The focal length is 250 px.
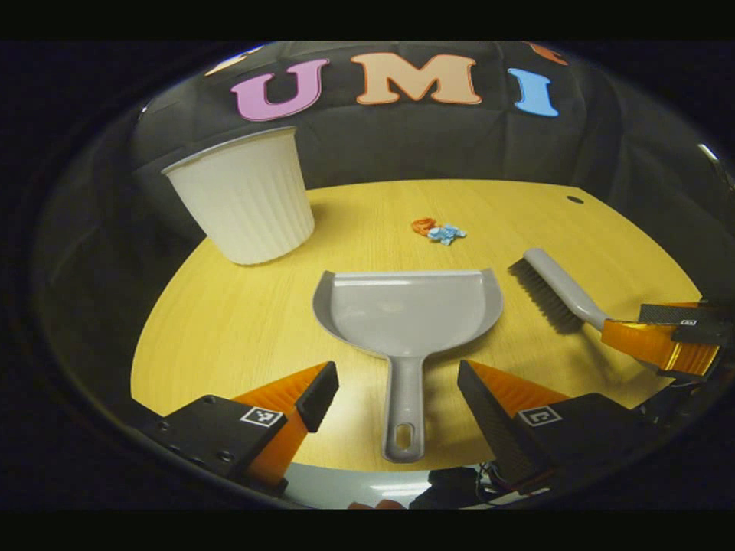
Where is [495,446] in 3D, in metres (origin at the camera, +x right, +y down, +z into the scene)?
(0.053, 0.087, 0.072)

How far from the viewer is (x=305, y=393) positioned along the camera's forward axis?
0.108m

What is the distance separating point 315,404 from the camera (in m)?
0.113

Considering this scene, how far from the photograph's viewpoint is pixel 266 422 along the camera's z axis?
0.072 m

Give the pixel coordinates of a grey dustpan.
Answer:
[408, 310]

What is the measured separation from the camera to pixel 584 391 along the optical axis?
0.451ft

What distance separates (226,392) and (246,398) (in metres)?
0.158

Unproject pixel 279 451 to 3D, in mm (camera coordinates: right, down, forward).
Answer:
(-38, 77, 67)

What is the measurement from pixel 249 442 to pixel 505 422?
9.7 centimetres

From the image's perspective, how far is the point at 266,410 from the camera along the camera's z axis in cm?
8.1

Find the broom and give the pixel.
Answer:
(553,287)

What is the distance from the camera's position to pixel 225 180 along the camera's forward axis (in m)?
0.240

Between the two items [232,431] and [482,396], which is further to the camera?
[482,396]

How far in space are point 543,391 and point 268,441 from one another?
125 millimetres

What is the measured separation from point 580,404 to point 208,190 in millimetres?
386

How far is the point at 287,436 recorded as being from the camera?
0.255 feet

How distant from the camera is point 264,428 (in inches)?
2.65

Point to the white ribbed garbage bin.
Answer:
(240, 196)

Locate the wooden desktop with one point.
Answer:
(240, 322)
